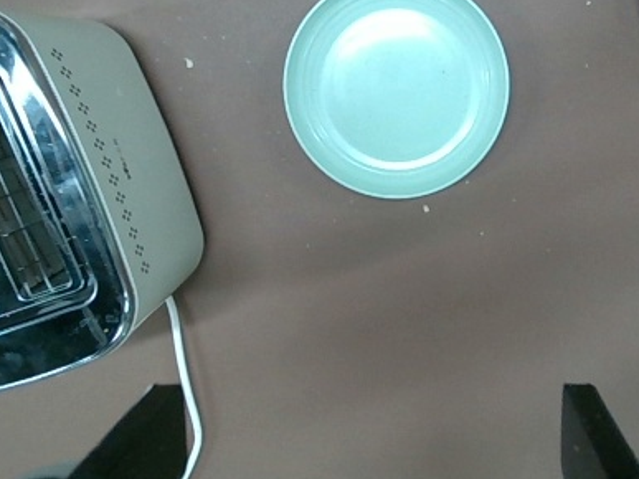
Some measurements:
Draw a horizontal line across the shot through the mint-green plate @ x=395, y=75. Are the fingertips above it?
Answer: no
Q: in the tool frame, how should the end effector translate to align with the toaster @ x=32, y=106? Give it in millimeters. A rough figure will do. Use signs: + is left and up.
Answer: [+233, +72]
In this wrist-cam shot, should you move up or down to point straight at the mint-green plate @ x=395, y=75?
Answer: up
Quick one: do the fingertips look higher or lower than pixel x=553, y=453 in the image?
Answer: higher
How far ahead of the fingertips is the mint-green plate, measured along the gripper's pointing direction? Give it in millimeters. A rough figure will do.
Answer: 425
